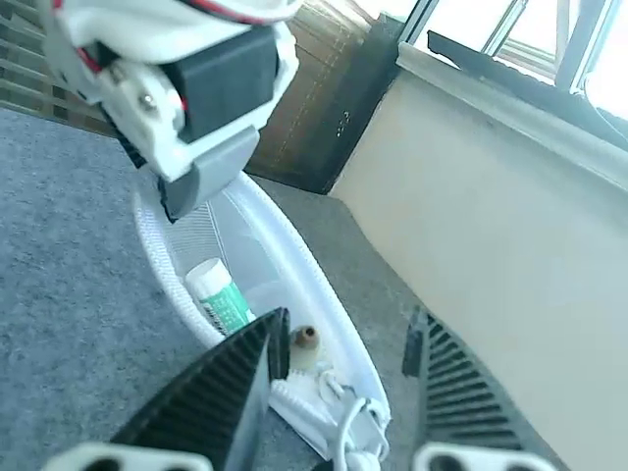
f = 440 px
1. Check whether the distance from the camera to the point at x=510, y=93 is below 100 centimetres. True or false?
true
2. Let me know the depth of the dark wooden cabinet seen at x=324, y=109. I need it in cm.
70.4 centimetres, roughly.
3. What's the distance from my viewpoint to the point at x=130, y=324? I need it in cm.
30.7 centimetres, roughly.
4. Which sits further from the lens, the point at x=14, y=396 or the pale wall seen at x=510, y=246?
The pale wall seen at x=510, y=246 lies farther out.
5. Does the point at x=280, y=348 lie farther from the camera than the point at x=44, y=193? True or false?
false
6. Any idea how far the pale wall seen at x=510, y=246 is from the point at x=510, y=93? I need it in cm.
approx 17.3 centimetres
